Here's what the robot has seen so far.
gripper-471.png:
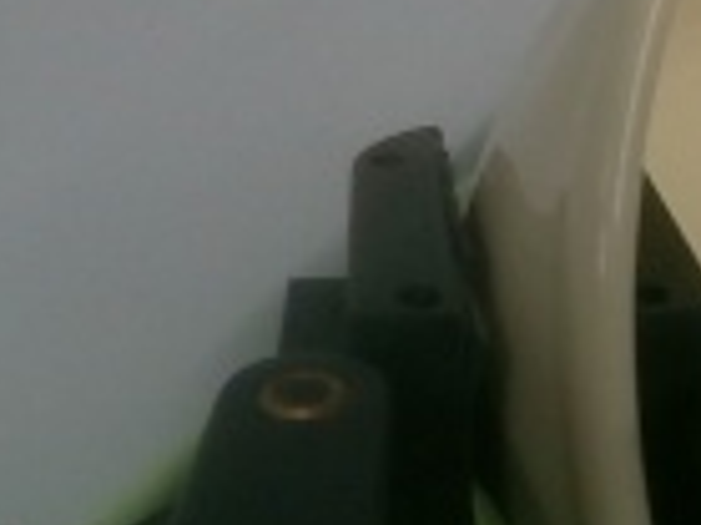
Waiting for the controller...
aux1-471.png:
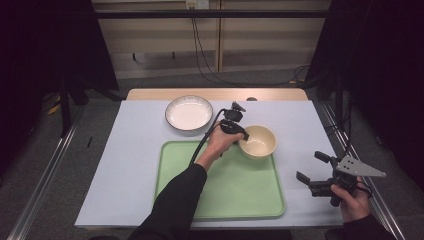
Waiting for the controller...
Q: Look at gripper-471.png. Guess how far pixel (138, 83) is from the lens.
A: 4.9 inches.
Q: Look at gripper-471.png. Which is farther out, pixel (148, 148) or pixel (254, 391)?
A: Pixel (148, 148).
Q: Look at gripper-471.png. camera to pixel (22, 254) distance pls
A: 4.6 inches.
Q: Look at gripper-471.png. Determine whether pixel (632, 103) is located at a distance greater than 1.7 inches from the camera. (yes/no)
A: Yes.
